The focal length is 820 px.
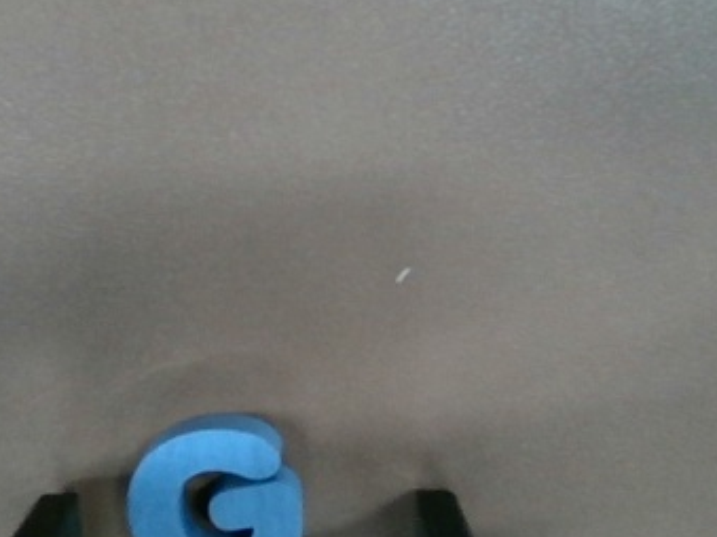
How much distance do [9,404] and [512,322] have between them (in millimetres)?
95

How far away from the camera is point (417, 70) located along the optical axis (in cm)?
14.0

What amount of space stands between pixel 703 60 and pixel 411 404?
0.078m

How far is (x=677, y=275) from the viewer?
14.8 centimetres

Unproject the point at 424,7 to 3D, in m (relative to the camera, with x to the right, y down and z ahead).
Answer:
(0.011, -0.044, 0.138)

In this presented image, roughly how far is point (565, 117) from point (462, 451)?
63 mm

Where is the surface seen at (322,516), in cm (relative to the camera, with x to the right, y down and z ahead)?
(-0.7, 4.7, 15.7)

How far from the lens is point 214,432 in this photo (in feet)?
0.475

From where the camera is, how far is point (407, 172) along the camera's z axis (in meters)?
0.144

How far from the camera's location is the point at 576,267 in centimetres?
14.7

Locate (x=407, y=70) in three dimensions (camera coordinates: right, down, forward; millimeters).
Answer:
(8, -34, 140)

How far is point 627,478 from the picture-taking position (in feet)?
0.509

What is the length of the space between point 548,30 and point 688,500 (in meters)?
0.089

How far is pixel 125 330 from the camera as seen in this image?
0.149m

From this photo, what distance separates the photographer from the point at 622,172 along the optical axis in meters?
0.144

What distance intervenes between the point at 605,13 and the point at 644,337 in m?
0.057

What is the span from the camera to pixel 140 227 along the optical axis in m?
0.145
